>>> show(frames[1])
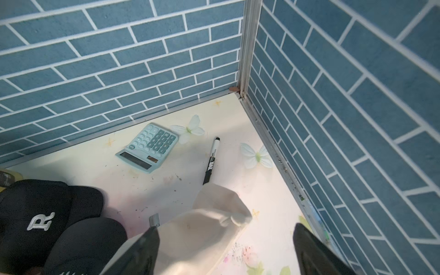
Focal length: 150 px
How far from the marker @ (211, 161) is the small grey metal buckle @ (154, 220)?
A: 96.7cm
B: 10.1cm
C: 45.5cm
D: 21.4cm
D
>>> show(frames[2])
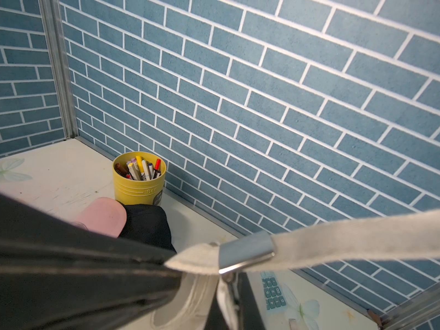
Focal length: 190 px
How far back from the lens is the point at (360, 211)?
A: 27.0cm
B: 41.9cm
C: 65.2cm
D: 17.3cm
B
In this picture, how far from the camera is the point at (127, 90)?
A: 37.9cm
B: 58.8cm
B
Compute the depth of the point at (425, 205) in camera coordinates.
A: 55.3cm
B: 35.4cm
B
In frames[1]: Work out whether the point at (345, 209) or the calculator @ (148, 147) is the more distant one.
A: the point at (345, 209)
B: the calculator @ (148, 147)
B
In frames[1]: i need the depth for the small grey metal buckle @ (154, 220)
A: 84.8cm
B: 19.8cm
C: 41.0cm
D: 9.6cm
C
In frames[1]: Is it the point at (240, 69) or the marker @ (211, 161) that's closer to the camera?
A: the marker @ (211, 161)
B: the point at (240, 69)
A
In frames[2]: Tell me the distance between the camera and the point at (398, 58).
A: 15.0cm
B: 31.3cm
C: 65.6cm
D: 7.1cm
B
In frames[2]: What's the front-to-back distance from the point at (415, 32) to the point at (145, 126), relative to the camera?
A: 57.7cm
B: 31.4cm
B
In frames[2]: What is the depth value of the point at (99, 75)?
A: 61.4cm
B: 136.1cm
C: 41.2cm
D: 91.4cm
A
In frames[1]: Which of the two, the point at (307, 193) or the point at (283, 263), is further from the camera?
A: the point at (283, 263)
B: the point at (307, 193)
B
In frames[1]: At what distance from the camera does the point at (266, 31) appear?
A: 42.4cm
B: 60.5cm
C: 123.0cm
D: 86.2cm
A
